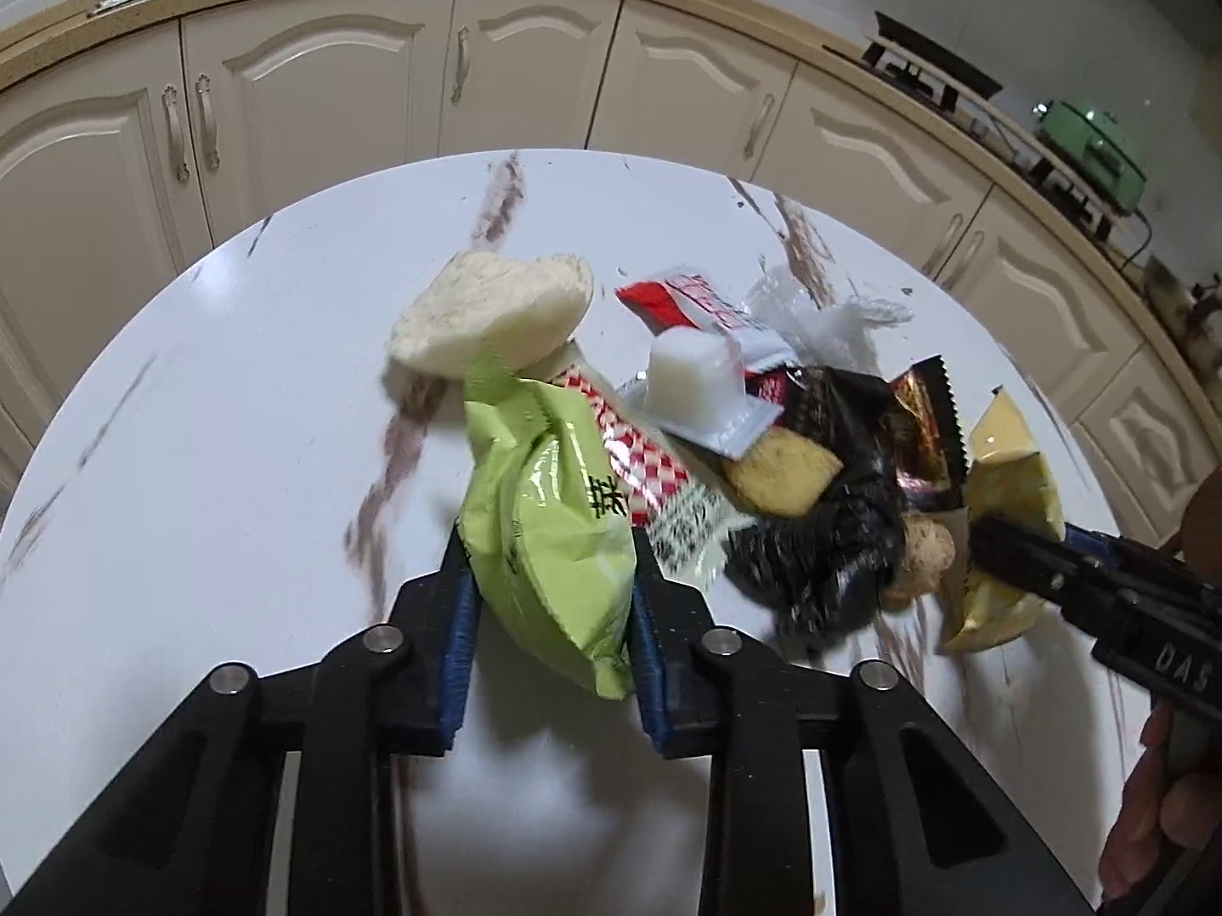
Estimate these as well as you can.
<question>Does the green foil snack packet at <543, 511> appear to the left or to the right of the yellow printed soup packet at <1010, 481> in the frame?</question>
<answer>Left.</answer>
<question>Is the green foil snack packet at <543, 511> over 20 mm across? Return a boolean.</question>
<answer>True</answer>
